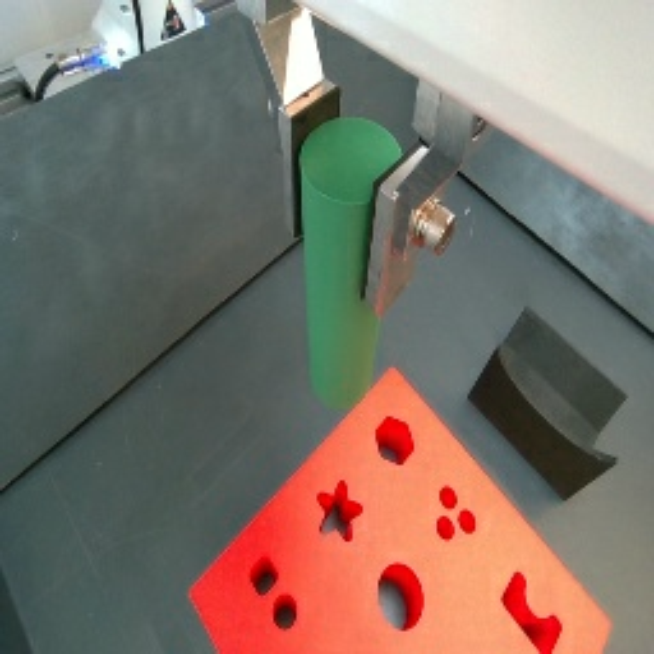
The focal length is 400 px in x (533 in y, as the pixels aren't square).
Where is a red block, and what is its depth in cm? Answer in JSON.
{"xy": [392, 496], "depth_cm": 33.1}
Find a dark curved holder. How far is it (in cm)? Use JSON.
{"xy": [540, 420], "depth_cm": 36.9}
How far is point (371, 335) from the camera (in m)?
0.17
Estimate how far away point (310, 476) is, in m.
0.33
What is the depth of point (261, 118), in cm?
46.2
